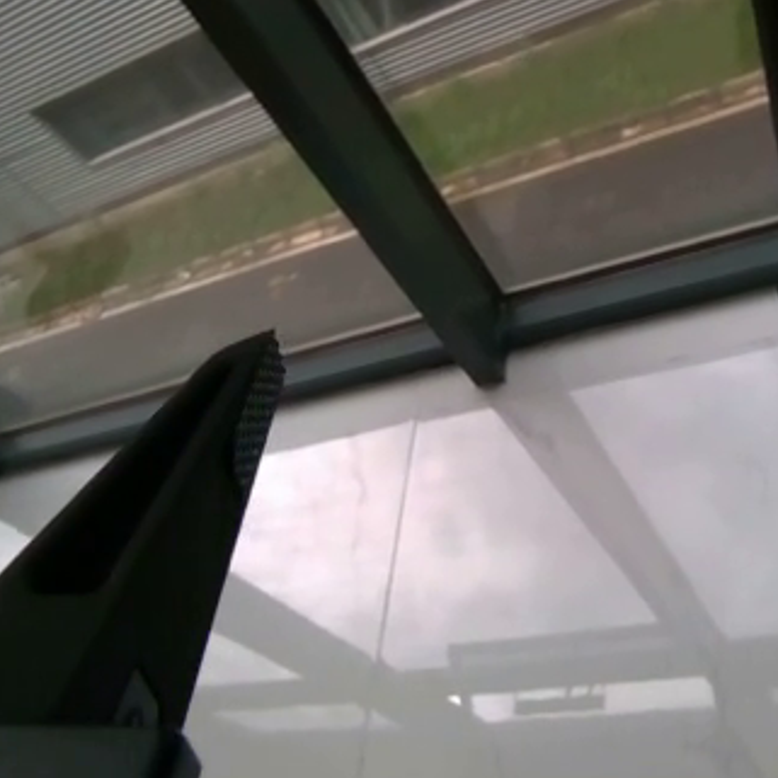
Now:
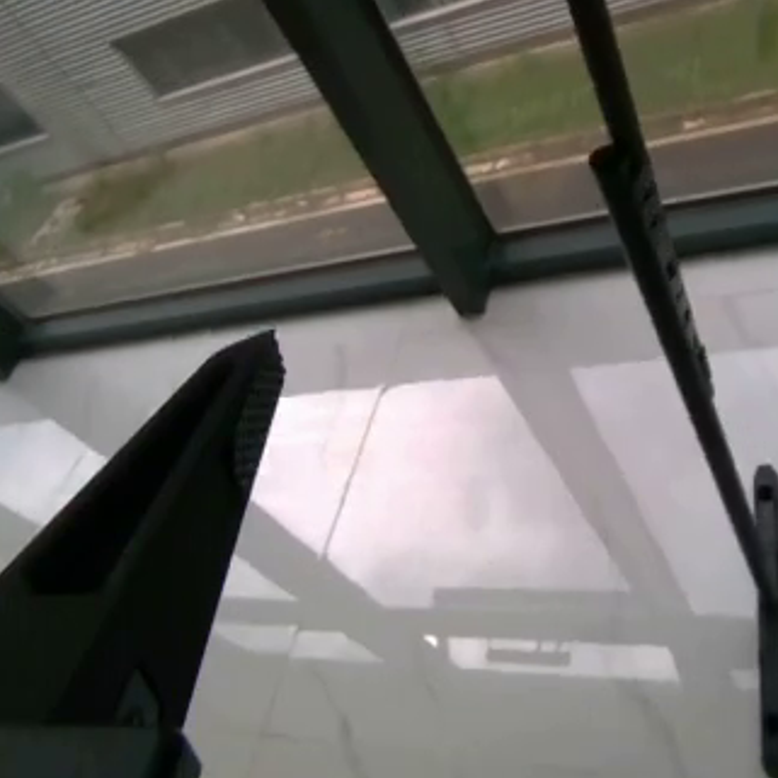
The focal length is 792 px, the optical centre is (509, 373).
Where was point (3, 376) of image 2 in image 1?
out of view
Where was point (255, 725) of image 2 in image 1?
out of view
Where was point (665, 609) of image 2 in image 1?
out of view
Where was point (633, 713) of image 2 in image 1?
out of view
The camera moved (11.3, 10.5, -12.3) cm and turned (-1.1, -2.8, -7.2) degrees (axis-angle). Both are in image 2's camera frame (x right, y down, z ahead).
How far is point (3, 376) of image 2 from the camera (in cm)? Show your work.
In image 1: out of view, so can't triangulate
Estimated depth ≈ 204.8 cm
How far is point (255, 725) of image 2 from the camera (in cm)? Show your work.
In image 1: out of view, so can't triangulate
Estimated depth ≈ 120.2 cm
